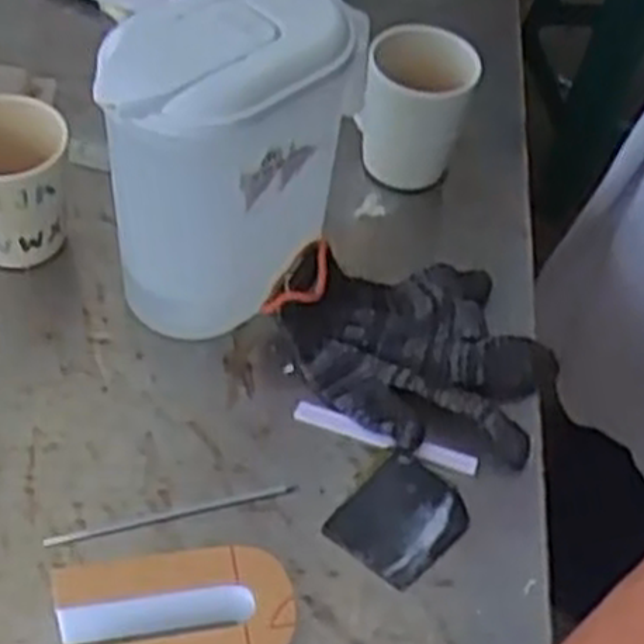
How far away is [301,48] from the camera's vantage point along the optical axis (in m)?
0.56

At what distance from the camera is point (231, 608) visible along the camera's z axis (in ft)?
1.74

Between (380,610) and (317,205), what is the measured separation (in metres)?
0.24

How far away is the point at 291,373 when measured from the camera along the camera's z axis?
66.8 centimetres

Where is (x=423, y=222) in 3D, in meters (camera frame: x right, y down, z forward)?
(0.072, -0.069, 0.769)

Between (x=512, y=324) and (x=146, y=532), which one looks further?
(x=512, y=324)

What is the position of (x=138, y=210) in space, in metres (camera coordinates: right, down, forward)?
(-0.098, -0.060, 0.591)

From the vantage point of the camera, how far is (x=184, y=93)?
0.53m

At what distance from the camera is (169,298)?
64.9 cm

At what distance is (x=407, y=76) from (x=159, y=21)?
0.700ft

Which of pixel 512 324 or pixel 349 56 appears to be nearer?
pixel 349 56

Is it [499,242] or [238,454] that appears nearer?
[238,454]

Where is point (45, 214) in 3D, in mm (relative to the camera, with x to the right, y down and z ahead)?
(-169, -66, 673)

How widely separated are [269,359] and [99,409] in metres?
0.11

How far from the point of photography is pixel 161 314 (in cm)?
66.0

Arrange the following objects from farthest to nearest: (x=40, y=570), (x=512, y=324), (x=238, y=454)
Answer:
1. (x=512, y=324)
2. (x=238, y=454)
3. (x=40, y=570)

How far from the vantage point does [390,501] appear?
60.6 cm

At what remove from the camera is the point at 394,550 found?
586 mm

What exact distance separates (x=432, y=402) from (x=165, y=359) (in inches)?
6.50

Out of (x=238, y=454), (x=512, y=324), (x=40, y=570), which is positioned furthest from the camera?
(x=512, y=324)

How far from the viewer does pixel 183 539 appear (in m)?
0.59

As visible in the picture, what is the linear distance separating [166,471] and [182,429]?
0.100ft

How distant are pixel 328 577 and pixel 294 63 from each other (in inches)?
10.47
